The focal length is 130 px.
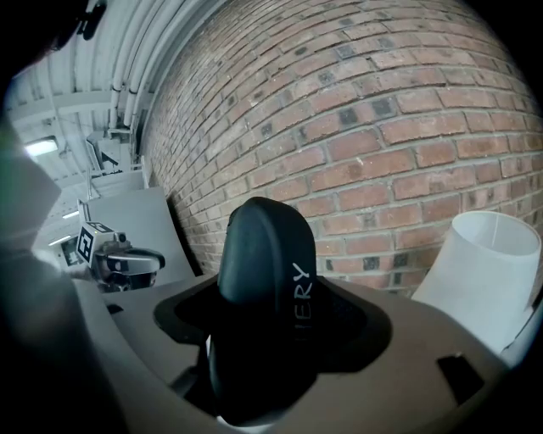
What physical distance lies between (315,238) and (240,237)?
0.29 metres

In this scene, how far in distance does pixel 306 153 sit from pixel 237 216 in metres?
0.26

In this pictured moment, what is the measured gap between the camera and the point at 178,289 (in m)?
0.07

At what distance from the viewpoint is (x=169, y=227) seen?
0.71 m

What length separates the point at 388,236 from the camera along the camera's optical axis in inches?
9.22

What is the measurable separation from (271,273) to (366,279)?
0.36 m

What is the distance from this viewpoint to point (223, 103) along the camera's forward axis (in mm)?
367

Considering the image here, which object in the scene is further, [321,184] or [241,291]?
[321,184]

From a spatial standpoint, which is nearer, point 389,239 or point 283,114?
point 389,239

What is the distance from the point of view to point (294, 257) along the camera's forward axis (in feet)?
0.29

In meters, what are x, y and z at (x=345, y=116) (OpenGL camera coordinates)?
(0.164, 0.214, -0.215)

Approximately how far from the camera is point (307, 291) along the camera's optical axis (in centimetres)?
8.5

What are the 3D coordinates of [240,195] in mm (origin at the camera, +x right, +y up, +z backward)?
(-105, 66, -437)

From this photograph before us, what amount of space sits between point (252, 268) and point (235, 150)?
0.41 m

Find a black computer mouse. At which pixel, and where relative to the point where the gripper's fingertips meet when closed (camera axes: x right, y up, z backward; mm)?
[259,293], offset (-1, -2, 27)

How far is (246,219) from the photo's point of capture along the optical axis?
3.81 inches

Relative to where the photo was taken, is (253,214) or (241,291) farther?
(253,214)

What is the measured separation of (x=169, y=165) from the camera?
0.73 metres
